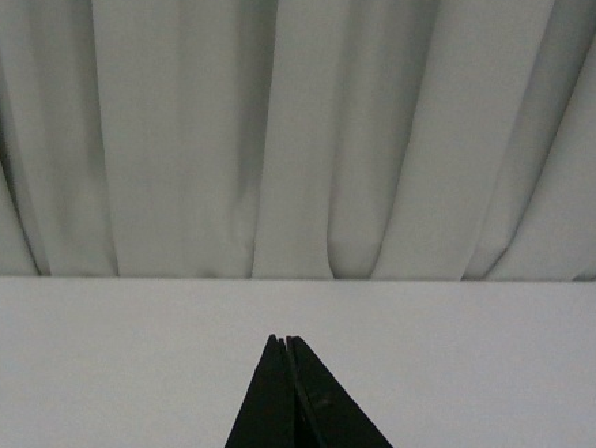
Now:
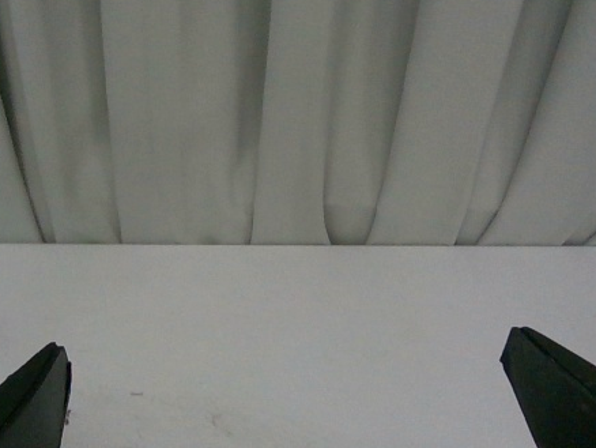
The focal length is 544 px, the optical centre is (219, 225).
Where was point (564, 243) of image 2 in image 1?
[574, 278]
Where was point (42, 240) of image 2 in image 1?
[37, 273]
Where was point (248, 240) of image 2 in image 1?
[249, 274]
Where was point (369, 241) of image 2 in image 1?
[373, 276]
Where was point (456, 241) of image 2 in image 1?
[463, 276]
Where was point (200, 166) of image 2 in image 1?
[199, 202]
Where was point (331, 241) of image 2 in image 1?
[334, 276]
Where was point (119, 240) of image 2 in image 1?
[116, 273]
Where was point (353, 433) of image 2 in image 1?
out of view
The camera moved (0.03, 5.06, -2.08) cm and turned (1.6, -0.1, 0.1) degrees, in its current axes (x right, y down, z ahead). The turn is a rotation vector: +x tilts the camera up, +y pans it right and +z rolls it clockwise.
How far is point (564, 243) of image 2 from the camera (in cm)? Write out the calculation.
Same point in image 1: (574, 278)
Lens distortion: small
Without the rotation = (574, 278) rotated by (-1.6, 0.1, -0.1) degrees = (577, 293)
Parallax in y = 293 − 243 = 50 px
Pixels from centre = 293 − 225 = 68 px
Depth = (focal length × move down − pixels from centre × move ahead) ÷ parallax = (544 × 5.06 − 68 × (-2.08)) ÷ 50 = (2752.64 − (-141.44)) ÷ 50 = 2894.08 ÷ 50 = 57.9 cm
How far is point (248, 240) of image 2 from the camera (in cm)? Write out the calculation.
Same point in image 1: (249, 274)
Lens distortion: small
Without the rotation = (249, 274) rotated by (-1.6, 0.1, -0.1) degrees = (250, 289)
Parallax in y = 289 − 240 = 49 px
Pixels from centre = 289 − 225 = 64 px
Depth = (focal length × move down − pixels from centre × move ahead) ÷ parallax = (544 × 5.06 − 64 × (-2.08)) ÷ 49 = (2752.64 − (-133.12)) ÷ 49 = 2885.76 ÷ 49 = 58.9 cm
